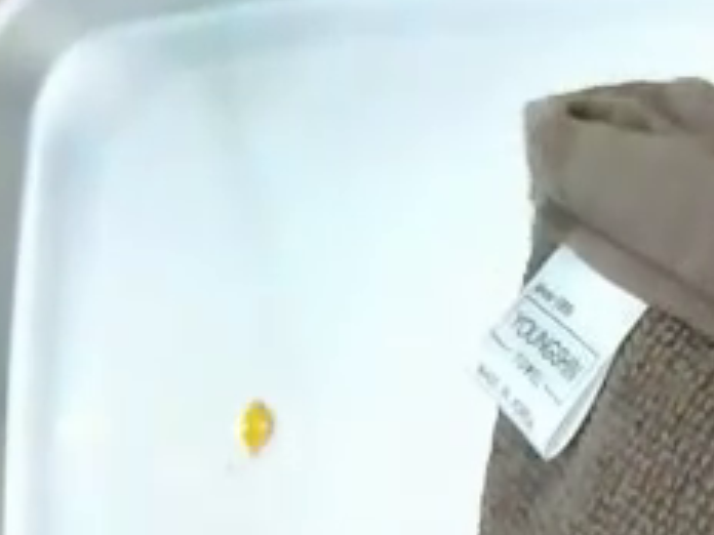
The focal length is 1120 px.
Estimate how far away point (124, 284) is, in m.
0.325
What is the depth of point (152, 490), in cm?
32.2
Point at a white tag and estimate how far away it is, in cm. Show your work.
Position in the image: (549, 352)
Edge pixels: (508, 417), (604, 281)
Size in pixels = sqrt((604 - 508)**2 + (417 - 281)**2) = 166 px
True size ~ 1.9 cm
Depth = focal length * true size / size in pixels = 1120 * 1.9 / 166 = 12.8 cm
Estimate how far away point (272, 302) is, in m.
0.295
